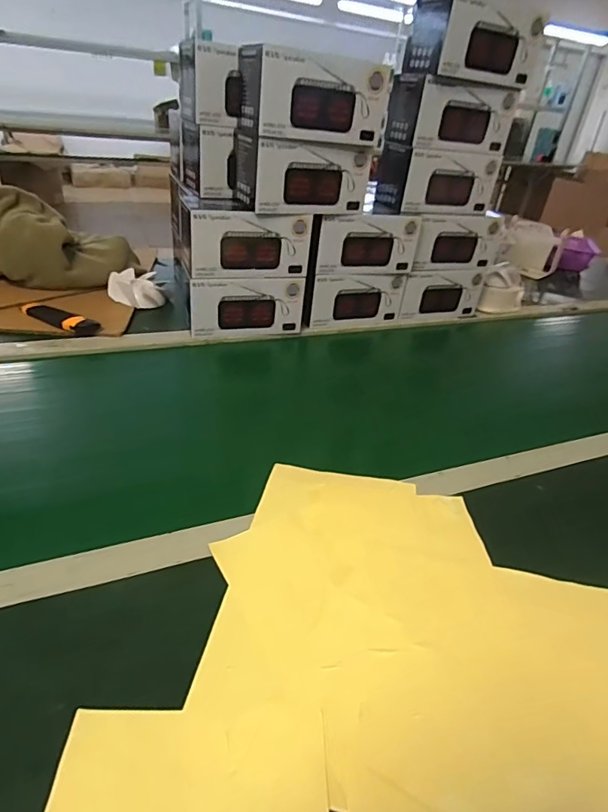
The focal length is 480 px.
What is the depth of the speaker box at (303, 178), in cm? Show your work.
Edge pixels: (235, 171), (367, 188)
Real size ≈ 21.4 cm
Apparent size = sqrt((367 - 235)^2 + (188 - 171)^2) = 133 px
Distance = focal length * real size / apparent size = 480 * 21.4 / 133 = 77.2 cm
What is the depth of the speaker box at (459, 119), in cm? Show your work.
Edge pixels: (388, 107), (511, 127)
Real size ≈ 22.5 cm
Apparent size = sqrt((511 - 388)^2 + (127 - 107)^2) = 125 px
Distance = focal length * real size / apparent size = 480 * 22.5 / 125 = 86.4 cm
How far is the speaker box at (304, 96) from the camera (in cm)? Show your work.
Edge pixels: (241, 85), (387, 106)
Real size ≈ 21.9 cm
Apparent size = sqrt((387 - 241)^2 + (106 - 85)^2) = 148 px
Distance = focal length * real size / apparent size = 480 * 21.9 / 148 = 71.0 cm
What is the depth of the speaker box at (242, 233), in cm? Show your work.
Edge pixels: (172, 230), (308, 260)
Real size ≈ 23.1 cm
Apparent size = sqrt((308 - 172)^2 + (260 - 230)^2) = 139 px
Distance = focal length * real size / apparent size = 480 * 23.1 / 139 = 79.8 cm
